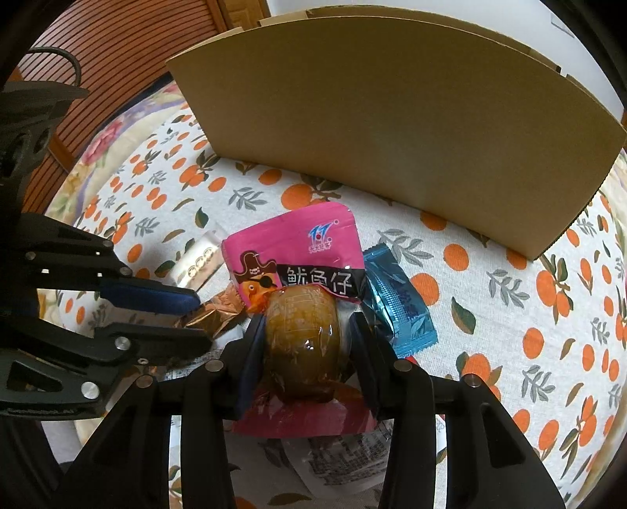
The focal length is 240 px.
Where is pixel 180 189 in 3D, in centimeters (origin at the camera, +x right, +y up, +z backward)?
(-13.0, 7.2, -21.5)

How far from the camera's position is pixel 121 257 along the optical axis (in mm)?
188

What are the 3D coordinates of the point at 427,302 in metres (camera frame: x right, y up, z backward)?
(0.068, -0.025, -0.123)

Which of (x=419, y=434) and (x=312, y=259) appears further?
(x=312, y=259)

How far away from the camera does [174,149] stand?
0.878 ft

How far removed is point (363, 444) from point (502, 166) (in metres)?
0.157

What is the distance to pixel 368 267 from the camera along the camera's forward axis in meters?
0.127

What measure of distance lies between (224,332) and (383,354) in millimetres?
95

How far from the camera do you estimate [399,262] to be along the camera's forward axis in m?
0.139

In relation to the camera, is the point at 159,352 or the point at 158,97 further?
the point at 158,97

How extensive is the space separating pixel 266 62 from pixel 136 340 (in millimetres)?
156

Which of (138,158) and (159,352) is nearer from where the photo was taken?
(159,352)

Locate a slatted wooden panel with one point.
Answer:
[117,58]

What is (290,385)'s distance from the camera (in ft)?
0.278

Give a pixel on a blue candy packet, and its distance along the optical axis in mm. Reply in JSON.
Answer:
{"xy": [399, 301], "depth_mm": 111}

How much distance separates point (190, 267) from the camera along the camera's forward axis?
147 mm

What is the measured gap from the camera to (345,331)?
0.107m

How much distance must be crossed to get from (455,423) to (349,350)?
0.189 feet

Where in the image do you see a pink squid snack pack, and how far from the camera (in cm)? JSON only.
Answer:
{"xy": [297, 266], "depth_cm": 12.1}

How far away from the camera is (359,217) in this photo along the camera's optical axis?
0.159 meters
